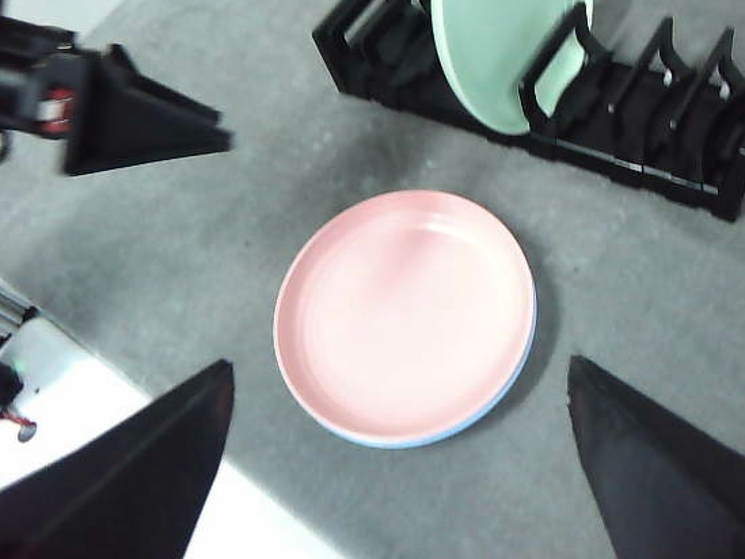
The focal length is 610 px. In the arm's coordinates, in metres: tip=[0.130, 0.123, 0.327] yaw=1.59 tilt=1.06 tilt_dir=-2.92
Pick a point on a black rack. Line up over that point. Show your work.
Black rack: pixel (680, 132)
Spot straight below the gripper: below the picture
Error right in the picture ≈ 0.126 m
Error up in the picture ≈ 0.275 m
Picture right, in the arm's axes = (cos(yaw), sin(yaw)) = (cos(1.59), sin(1.59)) = (-0.019, 1.000)
Picture up, in the arm's axes = (-sin(yaw), cos(yaw)) = (-1.000, -0.019)
Move = error right × picture right + error up × picture up = 0.126 × (-0.019, 1.000) + 0.275 × (-1.000, -0.019) = (-0.277, 0.121) m
Goal = tip + move = (0.130, 0.123) + (-0.277, 0.121) = (-0.147, 0.244) m
Distance to move = √((-0.277)² + 0.121²) = 0.302 m
Lined up to begin with (within 0.02 m)? 0.302 ≥ 0.02, so no
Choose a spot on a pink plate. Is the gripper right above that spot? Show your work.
Pink plate: pixel (406, 308)
Spot straight below the gripper: below the picture
Error right in the picture ≈ -0.095 m
Error up in the picture ≈ 0.192 m
Picture right, in the arm's axes = (cos(yaw), sin(yaw)) = (cos(1.59), sin(1.59)) = (-0.019, 1.000)
Picture up, in the arm's axes = (-sin(yaw), cos(yaw)) = (-1.000, -0.019)
Move = error right × picture right + error up × picture up = -0.095 × (-0.019, 1.000) + 0.192 × (-1.000, -0.019) = (-0.190, -0.099) m
Goal = tip + move = (0.130, 0.123) + (-0.190, -0.099) = (-0.060, 0.024) m
Distance to move = √((-0.190)² + (-0.099)²) = 0.214 m
Lined up (within 0.02 m)? 0.214 ≥ 0.02, so no
